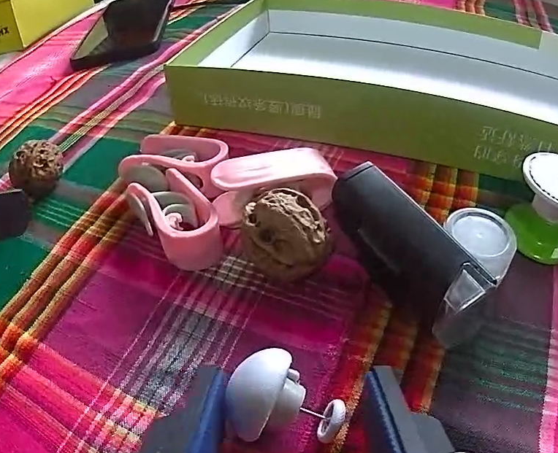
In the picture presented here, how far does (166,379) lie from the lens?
0.13 meters

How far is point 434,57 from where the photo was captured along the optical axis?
284 mm

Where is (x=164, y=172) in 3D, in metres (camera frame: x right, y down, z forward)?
(-0.048, -0.023, 0.186)

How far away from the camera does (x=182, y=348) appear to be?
13.8cm

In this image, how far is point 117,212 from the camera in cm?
18.9

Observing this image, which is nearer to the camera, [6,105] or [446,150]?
[446,150]

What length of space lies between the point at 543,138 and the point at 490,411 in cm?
11.6

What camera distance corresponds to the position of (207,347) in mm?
138

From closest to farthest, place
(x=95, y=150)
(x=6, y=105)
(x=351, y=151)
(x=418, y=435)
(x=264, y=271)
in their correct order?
(x=418, y=435)
(x=264, y=271)
(x=351, y=151)
(x=95, y=150)
(x=6, y=105)

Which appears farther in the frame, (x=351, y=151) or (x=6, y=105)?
(x=6, y=105)

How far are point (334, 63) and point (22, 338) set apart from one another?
240 millimetres

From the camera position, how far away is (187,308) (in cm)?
14.9

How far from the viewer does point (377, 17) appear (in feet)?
0.95

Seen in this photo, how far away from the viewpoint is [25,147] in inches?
7.71

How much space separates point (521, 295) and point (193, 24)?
340mm

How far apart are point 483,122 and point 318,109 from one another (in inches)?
2.89

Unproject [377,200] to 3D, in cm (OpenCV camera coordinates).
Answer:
(3.2, -0.9, 14.4)

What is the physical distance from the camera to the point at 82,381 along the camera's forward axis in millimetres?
130

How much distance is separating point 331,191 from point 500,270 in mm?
65

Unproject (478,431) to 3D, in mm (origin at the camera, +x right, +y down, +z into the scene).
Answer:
(57, 58, 110)

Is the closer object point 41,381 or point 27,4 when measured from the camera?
point 41,381

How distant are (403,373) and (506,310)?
4.6 cm

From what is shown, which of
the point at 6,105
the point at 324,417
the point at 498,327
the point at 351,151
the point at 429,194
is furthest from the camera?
the point at 6,105
